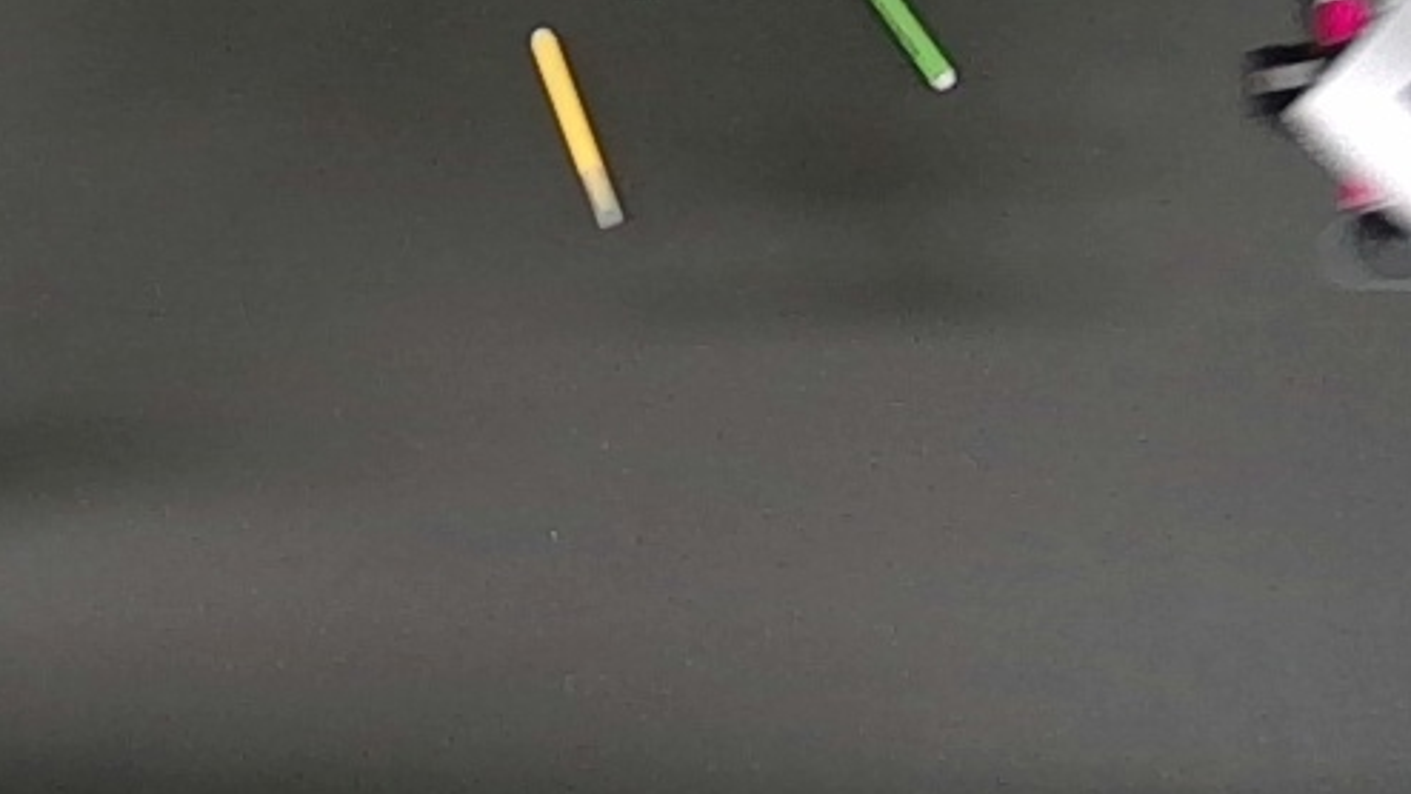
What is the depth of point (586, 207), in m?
1.11
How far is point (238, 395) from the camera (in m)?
1.08
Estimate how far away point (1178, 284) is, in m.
1.07
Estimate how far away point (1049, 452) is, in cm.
104.4
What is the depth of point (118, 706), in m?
1.02
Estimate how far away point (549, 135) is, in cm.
112.4
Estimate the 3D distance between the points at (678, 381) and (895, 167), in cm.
18.5
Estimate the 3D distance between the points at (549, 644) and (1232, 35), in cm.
54.9
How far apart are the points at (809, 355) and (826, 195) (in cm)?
10.0
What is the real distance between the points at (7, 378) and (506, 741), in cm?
35.5
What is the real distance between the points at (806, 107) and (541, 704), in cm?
38.5
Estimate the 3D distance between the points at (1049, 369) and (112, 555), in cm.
54.1
